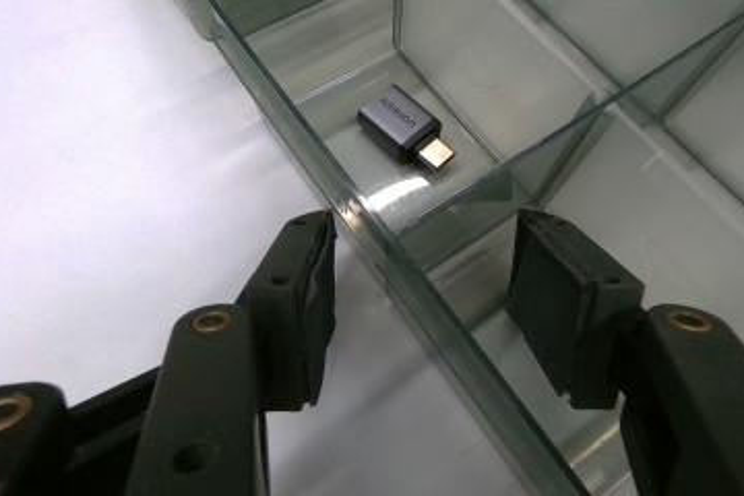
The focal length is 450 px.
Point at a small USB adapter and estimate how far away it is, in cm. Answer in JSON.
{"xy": [395, 118], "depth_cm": 11.8}
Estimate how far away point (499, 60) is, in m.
0.099
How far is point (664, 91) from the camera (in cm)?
9.7
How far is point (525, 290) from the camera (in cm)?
8.4
